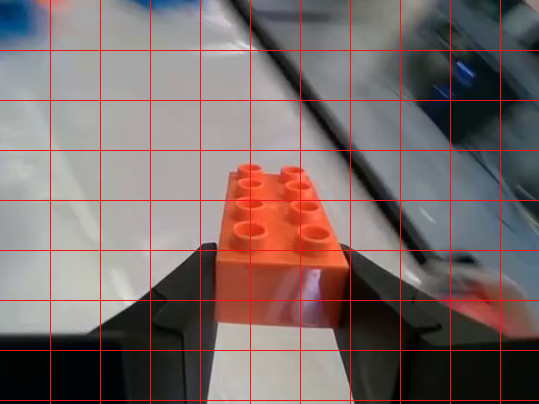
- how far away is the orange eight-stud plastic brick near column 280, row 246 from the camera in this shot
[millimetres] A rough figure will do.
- Roughly 98mm from the viewpoint.
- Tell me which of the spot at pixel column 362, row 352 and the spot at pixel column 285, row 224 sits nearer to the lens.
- The spot at pixel column 362, row 352, I think.
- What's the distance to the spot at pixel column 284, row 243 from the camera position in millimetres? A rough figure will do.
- That's 99mm.
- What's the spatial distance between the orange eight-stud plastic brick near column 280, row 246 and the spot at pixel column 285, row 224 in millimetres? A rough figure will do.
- Roughly 13mm in a straight line.
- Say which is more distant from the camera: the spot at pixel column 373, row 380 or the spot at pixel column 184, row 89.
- It's the spot at pixel column 184, row 89.
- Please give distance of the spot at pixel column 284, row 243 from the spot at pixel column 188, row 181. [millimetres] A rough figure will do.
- My estimate is 283mm.
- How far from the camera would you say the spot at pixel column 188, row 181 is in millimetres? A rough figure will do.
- Somewhere near 367mm.
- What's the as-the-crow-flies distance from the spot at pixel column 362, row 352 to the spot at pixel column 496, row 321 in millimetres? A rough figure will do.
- 379mm or so.
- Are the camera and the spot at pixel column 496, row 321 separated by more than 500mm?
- no
